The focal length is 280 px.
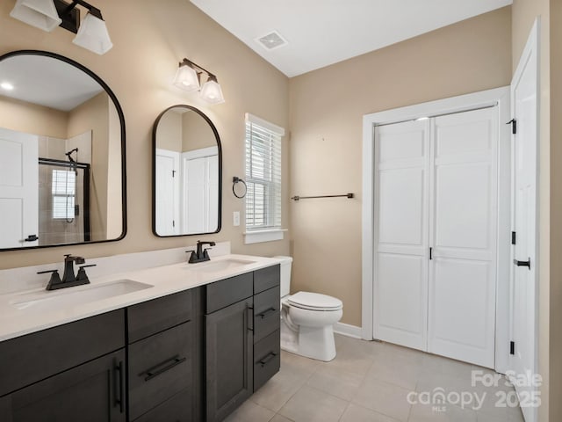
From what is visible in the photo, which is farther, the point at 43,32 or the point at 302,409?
the point at 302,409

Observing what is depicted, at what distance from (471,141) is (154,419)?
8.92 ft

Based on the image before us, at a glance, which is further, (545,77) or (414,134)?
(414,134)

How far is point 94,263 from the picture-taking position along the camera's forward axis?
57.6 inches

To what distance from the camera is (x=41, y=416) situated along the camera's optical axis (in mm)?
879

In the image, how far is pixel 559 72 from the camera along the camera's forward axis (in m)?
1.22

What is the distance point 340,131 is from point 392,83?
0.60 meters

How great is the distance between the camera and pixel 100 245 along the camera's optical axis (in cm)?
151

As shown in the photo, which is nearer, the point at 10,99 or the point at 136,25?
the point at 10,99

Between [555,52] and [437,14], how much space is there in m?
1.23

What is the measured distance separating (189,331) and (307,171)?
2043mm

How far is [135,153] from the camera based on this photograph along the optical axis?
168 cm

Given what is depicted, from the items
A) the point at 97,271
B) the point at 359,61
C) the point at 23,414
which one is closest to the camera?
the point at 23,414

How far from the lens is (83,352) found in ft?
3.18

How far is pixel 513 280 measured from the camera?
6.47 ft

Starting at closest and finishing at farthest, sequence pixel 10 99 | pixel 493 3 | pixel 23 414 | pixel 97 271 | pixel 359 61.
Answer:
pixel 23 414, pixel 10 99, pixel 97 271, pixel 493 3, pixel 359 61

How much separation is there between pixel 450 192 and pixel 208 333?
6.99ft

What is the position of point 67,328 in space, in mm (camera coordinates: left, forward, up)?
(711, 928, -390)

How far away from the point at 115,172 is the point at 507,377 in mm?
2999

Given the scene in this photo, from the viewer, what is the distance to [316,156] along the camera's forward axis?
293 centimetres

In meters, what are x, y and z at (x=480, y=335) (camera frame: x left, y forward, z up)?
(-1.56, 2.19, -0.97)

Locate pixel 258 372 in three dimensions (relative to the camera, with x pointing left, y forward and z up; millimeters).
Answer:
(143, 1785, -1031)

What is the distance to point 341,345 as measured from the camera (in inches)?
101
